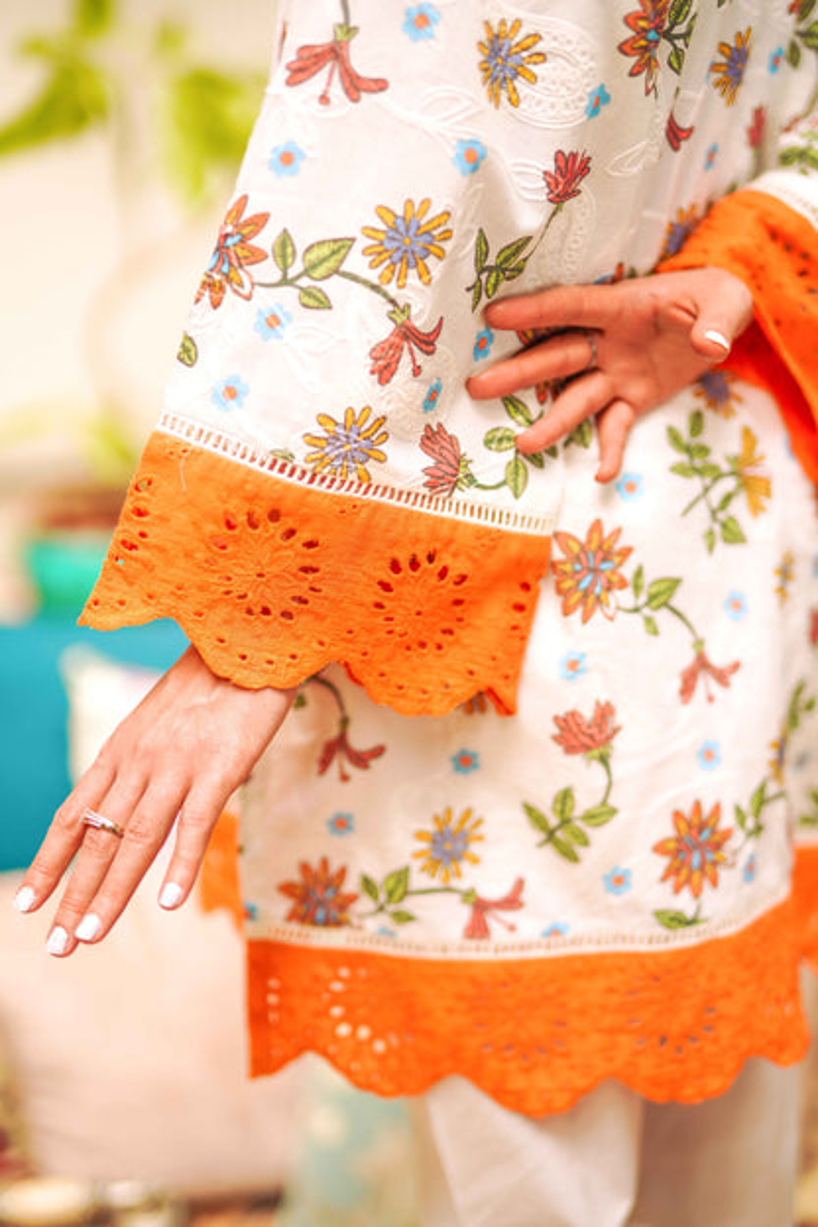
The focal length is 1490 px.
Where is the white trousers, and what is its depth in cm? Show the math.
Location: (610, 1159)
Endpoints: (421, 1167), (795, 1151)
Size in the image = √((795 - 421)² + (1167 - 1151)²) = 374 px
Actual size ≈ 26.0 cm
Distance from the camera = focal length · actual size / size in the image = 1490 · 26.0 / 374 = 103.6 cm
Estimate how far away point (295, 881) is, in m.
1.03
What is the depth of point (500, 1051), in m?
1.00
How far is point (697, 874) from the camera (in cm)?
100.5
